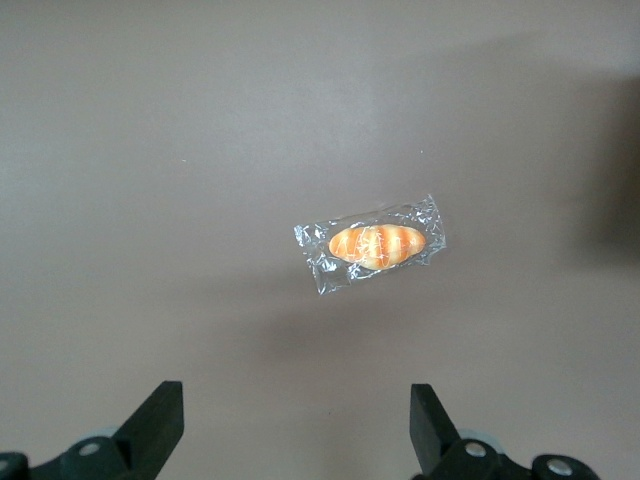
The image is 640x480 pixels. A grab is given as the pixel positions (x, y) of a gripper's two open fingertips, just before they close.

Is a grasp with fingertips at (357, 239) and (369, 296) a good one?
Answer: No

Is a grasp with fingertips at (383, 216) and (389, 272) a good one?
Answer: Yes

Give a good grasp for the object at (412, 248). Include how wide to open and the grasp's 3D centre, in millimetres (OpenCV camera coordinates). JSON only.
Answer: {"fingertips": [[373, 216], [385, 274]], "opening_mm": 85, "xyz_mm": [81, 0, 557]}

